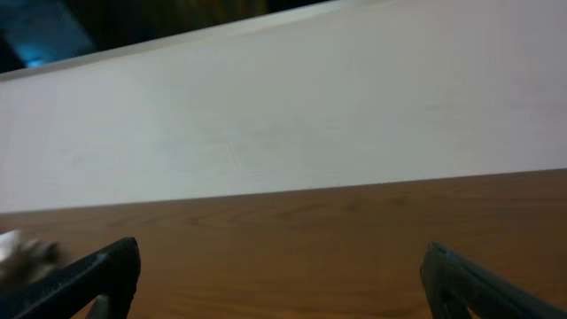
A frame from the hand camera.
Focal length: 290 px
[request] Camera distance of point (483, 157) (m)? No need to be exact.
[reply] approx. 0.57m
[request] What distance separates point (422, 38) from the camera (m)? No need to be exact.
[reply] approx. 0.51m
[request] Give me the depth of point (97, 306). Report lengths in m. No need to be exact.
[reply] approx. 0.08m
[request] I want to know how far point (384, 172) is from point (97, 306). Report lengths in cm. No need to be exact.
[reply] approx. 60cm
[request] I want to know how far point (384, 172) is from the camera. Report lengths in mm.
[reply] approx. 611mm
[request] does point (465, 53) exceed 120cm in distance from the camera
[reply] no
